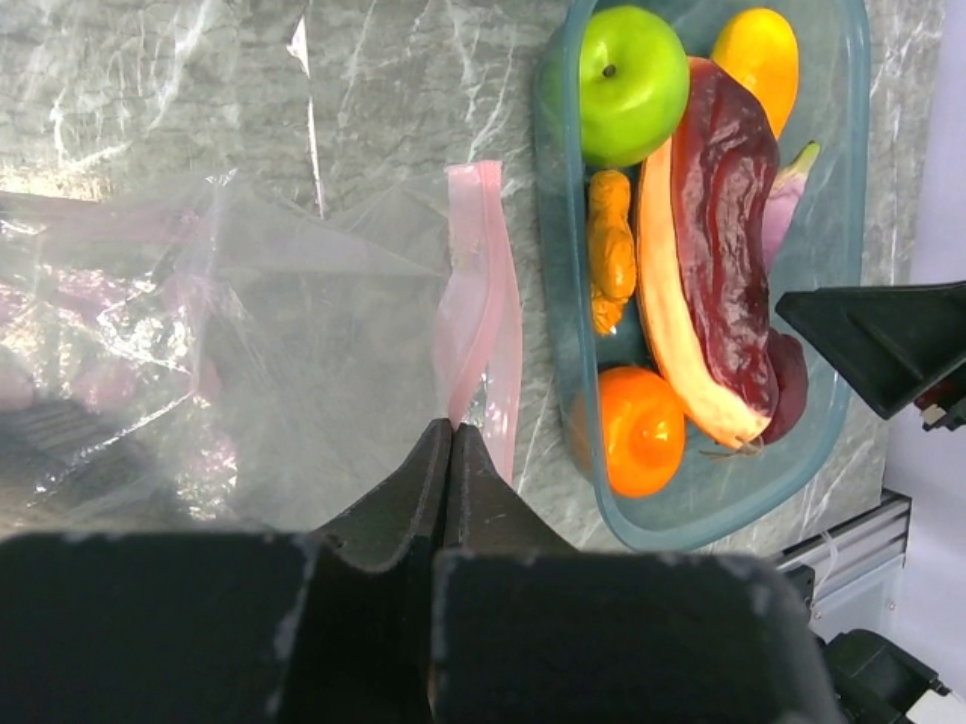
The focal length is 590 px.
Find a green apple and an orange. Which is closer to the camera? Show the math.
Green apple: at (636, 74), depth ≈ 30.7 cm
Orange: at (642, 415), depth ≈ 37.1 cm
Depths: 30.7 < 37.1
Answer: green apple
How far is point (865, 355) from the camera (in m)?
0.288
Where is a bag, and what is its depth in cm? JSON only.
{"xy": [227, 358], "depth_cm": 30.1}
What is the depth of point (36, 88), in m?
0.245
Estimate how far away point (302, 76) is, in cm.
29.3
